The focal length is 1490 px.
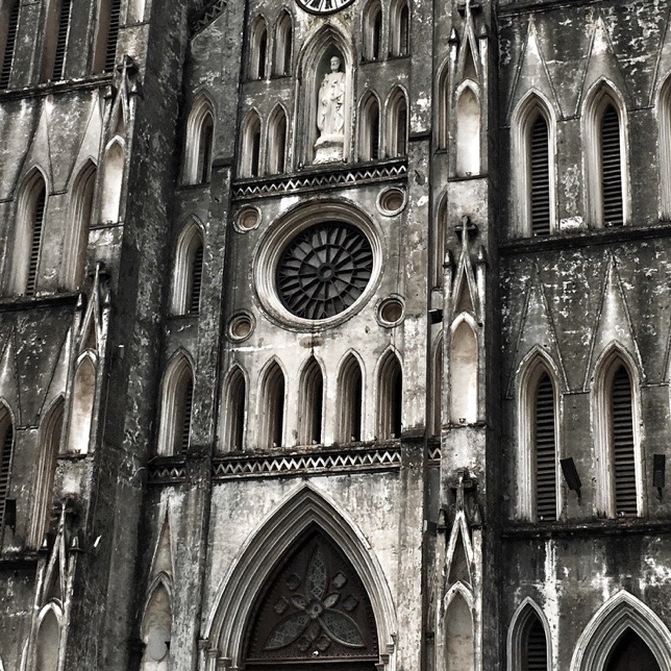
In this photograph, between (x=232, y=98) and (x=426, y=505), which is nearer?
(x=426, y=505)

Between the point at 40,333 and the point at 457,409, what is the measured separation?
7280mm

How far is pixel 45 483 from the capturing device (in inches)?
901

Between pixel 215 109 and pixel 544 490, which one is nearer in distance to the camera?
pixel 544 490

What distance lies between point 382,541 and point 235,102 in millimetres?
7949

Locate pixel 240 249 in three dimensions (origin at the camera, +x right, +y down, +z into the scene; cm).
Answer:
(-151, -136, 2364)

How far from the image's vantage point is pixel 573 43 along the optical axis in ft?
72.7

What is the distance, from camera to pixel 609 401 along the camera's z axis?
66.5 ft

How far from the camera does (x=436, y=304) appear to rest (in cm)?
2155

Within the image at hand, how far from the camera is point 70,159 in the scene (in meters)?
24.6

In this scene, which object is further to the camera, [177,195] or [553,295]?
[177,195]

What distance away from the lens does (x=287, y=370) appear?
73.8 feet

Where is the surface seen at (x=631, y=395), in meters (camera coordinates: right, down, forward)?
(3.99, 0.81, 20.15)

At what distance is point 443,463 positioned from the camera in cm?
2001

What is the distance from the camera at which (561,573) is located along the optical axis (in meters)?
19.6

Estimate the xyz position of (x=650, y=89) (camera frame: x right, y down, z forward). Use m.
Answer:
(4.59, -3.58, 21.42)

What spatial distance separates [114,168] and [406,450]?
21.9 feet

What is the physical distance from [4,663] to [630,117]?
1187 cm

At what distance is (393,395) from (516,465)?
241 cm

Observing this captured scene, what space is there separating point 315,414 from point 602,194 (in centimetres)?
535

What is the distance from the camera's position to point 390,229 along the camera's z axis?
22714 millimetres
